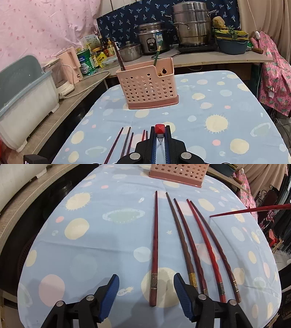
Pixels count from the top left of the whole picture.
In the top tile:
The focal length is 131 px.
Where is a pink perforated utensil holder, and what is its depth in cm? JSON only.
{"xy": [148, 85], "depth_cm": 40.6}
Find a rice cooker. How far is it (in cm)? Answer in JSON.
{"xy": [152, 38], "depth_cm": 90.9}
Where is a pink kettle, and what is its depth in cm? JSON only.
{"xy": [69, 64], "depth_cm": 66.7}
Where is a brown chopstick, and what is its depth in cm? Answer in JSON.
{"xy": [119, 58], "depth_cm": 43.0}
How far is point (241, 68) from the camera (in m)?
0.731
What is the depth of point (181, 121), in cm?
35.4
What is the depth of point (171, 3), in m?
0.950
